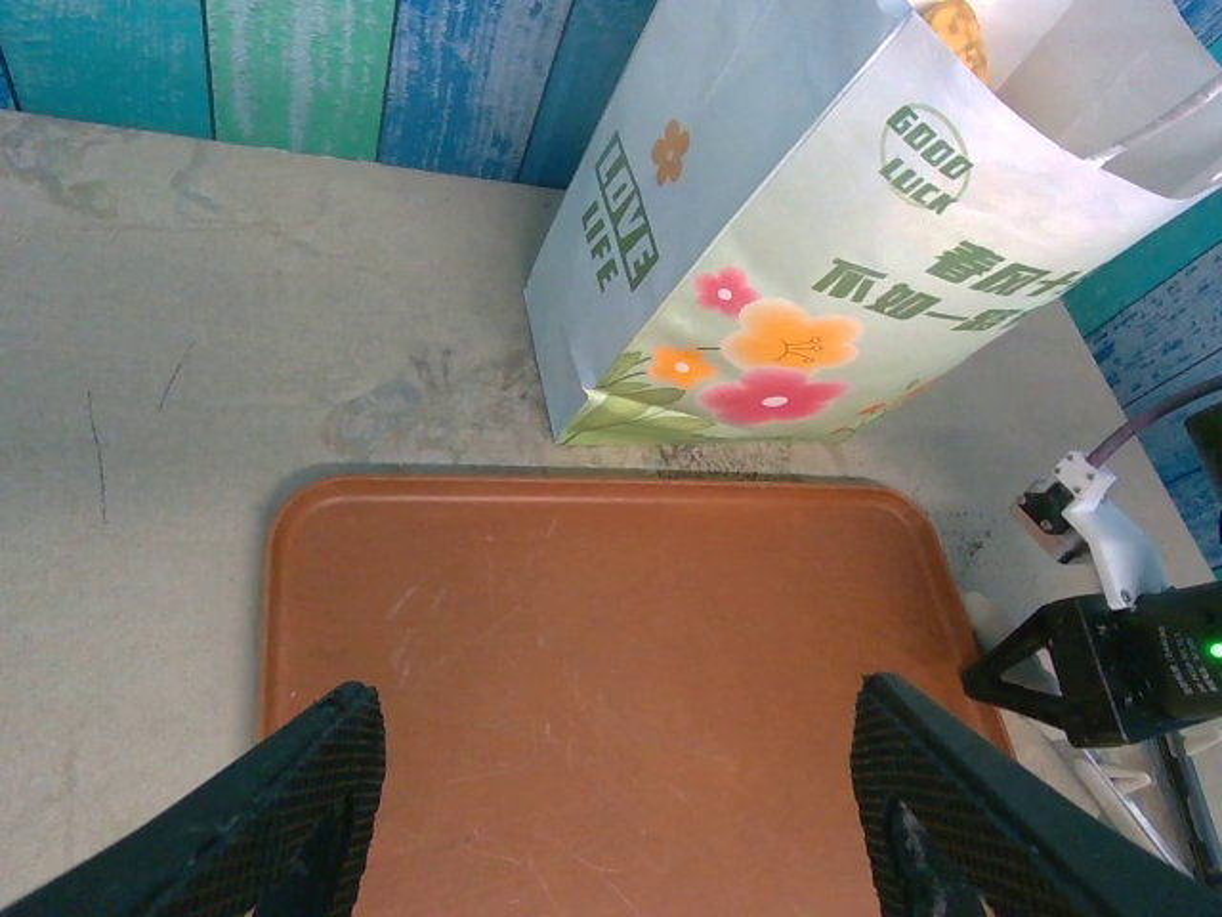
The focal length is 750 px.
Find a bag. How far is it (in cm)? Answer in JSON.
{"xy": [808, 214], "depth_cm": 25.1}
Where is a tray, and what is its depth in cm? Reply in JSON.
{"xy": [617, 667], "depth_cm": 35.9}
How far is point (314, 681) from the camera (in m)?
0.308
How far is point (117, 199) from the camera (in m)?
0.383
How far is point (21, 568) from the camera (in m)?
0.291
